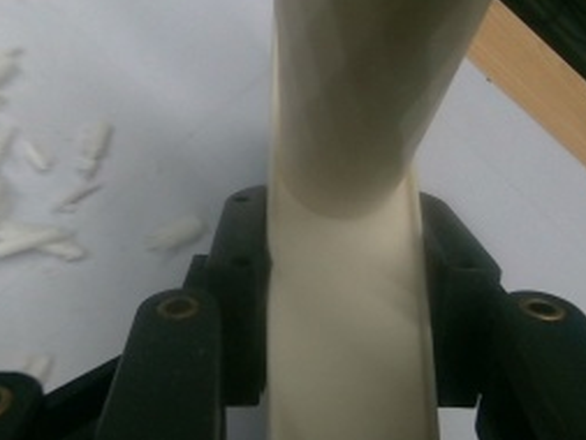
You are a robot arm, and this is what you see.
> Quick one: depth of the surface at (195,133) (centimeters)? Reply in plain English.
Roughly 19.7 centimeters.
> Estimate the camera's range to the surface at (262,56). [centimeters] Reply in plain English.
It's about 22.2 centimeters away.
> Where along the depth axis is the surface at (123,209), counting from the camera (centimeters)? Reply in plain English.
Approximately 17.6 centimeters.
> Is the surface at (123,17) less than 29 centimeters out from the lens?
Yes
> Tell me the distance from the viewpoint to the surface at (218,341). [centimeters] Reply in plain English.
The depth is 6.6 centimeters.
